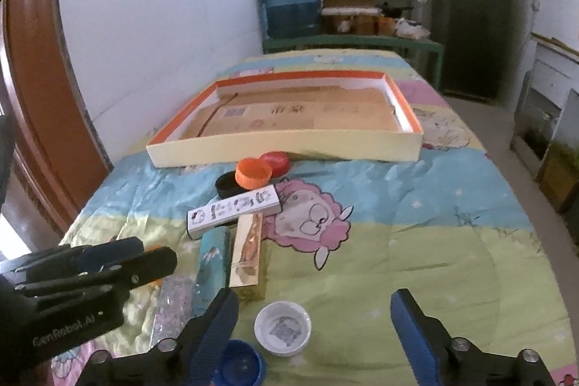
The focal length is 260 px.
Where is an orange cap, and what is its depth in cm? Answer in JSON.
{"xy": [252, 171], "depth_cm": 20.8}
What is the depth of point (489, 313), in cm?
13.2
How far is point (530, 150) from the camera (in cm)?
103.7
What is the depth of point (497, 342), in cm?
11.8
